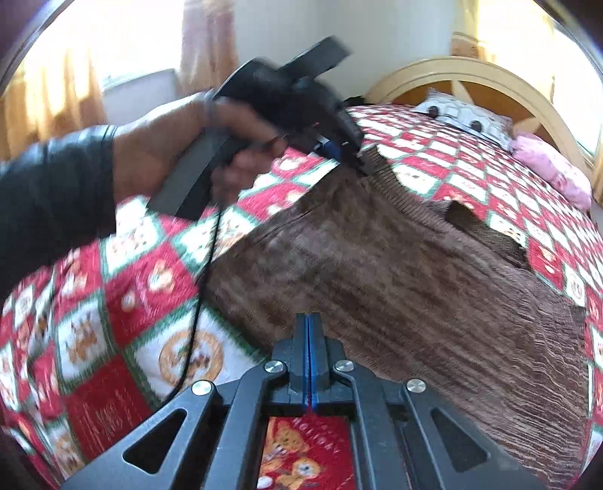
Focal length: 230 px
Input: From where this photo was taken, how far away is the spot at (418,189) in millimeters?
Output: I'd estimate 304 mm.
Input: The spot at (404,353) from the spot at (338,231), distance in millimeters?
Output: Somewhere around 126 mm.
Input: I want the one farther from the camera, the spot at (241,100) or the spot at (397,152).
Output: Farther: the spot at (397,152)
